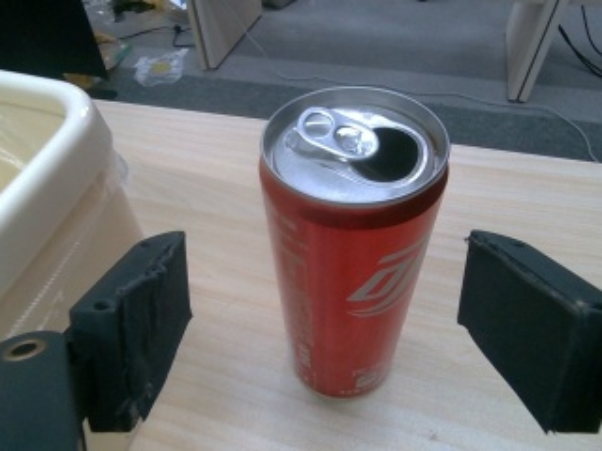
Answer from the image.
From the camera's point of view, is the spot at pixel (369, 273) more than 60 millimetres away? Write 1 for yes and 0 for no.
1
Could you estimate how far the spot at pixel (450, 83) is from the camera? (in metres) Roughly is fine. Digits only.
1.55
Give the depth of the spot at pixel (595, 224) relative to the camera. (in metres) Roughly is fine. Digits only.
0.28
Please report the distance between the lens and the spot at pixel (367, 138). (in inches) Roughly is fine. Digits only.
5
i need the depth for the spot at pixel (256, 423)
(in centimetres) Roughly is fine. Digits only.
21
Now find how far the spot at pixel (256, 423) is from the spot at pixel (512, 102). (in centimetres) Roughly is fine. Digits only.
156
